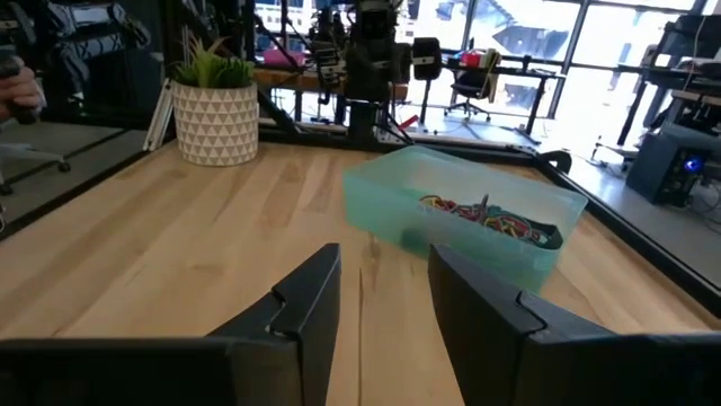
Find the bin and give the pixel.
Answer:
(462, 214)

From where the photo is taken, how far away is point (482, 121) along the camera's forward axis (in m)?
4.714

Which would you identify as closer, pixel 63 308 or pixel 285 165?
pixel 63 308

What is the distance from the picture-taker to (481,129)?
4342mm

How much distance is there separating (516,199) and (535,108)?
4.565m

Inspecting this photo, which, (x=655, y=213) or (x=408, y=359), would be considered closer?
(x=408, y=359)

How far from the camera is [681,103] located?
10.904 feet

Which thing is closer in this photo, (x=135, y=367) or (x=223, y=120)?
(x=135, y=367)

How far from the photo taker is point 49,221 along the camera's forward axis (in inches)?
15.85

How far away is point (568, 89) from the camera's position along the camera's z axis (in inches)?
173.17

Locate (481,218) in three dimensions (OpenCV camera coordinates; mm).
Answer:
(149, 20, 444)

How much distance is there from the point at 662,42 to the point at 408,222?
4.535 meters

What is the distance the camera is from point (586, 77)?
4302 millimetres

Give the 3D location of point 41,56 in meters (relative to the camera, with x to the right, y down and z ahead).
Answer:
(-0.598, -0.272, 0.683)

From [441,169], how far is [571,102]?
4.760 metres

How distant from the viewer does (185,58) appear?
66.7cm

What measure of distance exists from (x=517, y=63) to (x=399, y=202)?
4627 mm

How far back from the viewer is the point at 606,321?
0.339 metres
